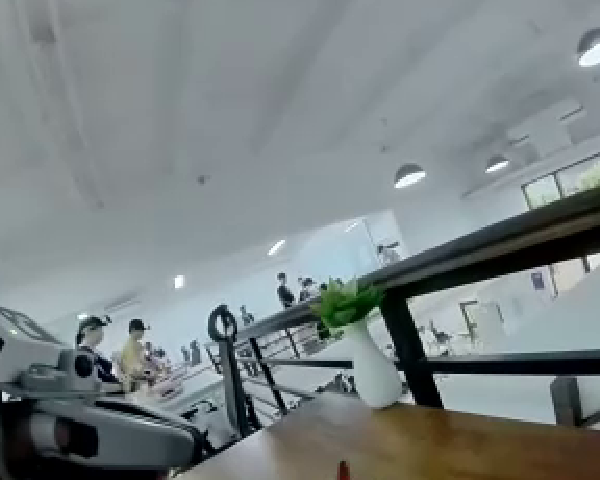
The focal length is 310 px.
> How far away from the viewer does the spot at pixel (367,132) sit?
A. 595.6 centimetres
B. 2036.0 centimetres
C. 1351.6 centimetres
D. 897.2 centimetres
A
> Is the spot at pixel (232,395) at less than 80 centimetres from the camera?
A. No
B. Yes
A
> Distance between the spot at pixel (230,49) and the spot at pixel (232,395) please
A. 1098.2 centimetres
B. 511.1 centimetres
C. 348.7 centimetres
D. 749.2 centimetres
C
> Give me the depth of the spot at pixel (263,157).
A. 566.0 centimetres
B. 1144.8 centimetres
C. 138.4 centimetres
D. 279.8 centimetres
A
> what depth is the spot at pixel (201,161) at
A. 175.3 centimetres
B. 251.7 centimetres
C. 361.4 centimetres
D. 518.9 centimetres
D
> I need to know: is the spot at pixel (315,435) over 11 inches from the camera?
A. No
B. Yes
B
